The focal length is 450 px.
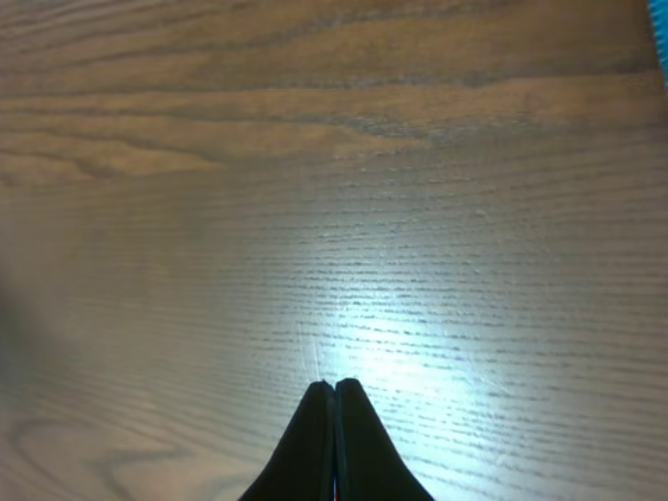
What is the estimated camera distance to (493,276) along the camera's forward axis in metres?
0.18

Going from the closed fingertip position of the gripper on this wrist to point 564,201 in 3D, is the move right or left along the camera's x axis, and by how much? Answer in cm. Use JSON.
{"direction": "right", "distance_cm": 8.6}

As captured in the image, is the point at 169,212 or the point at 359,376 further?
the point at 169,212

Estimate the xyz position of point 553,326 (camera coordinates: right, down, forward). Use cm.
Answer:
(8.7, 3.0, 17.9)

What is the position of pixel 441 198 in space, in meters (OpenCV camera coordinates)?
(0.044, -0.021, 0.183)

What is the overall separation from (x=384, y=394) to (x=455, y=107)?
0.14 metres

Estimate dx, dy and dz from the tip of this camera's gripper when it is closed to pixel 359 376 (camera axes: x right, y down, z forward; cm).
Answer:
(1.4, 2.8, 12.8)

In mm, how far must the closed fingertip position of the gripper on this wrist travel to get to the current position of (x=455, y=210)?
113

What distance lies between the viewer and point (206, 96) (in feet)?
0.70

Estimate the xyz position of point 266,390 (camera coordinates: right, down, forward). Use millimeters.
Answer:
(-37, 77, 249)

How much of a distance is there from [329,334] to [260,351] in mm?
44

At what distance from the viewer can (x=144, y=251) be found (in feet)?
0.85

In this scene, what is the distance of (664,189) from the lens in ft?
0.50

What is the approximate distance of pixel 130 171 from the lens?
247 mm

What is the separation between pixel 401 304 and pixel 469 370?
4.1 centimetres

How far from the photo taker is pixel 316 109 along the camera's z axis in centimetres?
19.5

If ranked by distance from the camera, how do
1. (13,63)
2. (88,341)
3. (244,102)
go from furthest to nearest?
(88,341) > (13,63) > (244,102)

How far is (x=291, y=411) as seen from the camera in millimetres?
246

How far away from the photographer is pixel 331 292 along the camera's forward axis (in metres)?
0.22

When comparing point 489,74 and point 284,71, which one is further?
point 284,71

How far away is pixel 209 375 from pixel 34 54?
21.0 cm

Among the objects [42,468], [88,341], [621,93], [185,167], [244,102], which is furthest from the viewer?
[42,468]

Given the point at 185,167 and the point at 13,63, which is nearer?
the point at 185,167

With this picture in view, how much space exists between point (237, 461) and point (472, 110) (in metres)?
0.24

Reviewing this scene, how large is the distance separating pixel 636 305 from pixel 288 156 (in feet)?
0.50

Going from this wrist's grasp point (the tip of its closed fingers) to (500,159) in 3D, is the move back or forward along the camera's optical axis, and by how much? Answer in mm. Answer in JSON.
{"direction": "forward", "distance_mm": 76}

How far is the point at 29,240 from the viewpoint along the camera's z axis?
300 mm
